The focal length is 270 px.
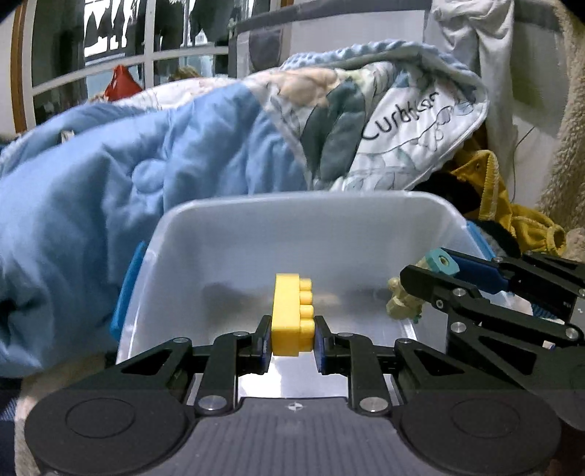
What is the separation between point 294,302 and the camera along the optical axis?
0.468 ft

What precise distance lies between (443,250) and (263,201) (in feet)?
0.48

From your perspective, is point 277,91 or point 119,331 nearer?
point 119,331

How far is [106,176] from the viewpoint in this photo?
0.20 metres

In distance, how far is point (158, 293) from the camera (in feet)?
0.58

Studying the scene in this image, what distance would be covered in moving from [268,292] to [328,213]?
12.0 centimetres

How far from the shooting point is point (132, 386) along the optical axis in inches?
2.30

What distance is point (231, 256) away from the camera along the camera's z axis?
0.866 ft

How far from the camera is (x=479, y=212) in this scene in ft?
1.06

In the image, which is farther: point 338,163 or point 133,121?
point 338,163

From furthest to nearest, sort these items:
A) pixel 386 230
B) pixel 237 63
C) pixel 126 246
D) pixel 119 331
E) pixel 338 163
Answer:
pixel 237 63 > pixel 338 163 > pixel 386 230 > pixel 126 246 > pixel 119 331

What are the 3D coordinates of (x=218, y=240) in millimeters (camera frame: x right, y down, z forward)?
(-70, -20, 248)

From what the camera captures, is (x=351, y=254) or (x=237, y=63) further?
(x=237, y=63)

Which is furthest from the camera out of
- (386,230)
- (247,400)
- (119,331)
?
(386,230)

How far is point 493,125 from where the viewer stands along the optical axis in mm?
316

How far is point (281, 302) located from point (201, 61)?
2826mm

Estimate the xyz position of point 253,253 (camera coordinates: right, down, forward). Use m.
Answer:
(-0.040, -0.008, 0.265)

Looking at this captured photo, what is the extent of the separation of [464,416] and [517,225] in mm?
394

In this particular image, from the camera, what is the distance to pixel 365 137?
0.31 metres

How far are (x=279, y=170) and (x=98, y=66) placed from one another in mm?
2180

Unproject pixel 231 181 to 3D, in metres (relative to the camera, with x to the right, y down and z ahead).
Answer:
(-0.064, -0.082, 0.270)

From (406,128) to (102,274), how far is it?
1.273 ft

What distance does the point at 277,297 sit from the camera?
0.15 metres
